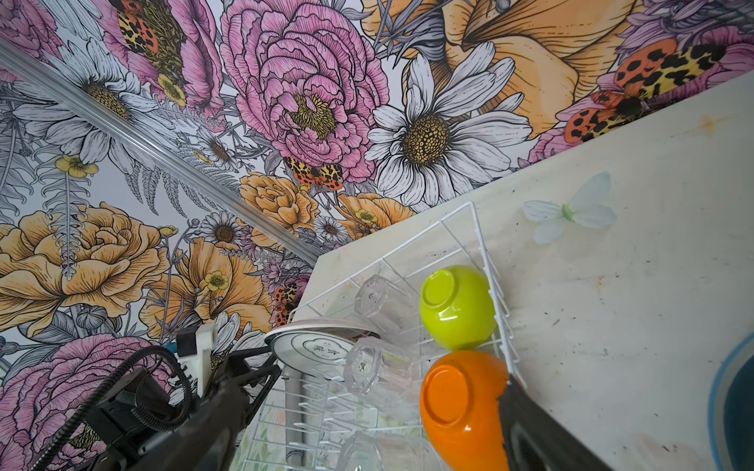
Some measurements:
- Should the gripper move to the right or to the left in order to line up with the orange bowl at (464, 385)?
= right
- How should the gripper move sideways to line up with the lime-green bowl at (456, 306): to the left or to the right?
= right
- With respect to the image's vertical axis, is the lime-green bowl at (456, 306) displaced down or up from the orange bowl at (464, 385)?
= up
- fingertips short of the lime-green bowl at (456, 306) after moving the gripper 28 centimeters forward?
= No
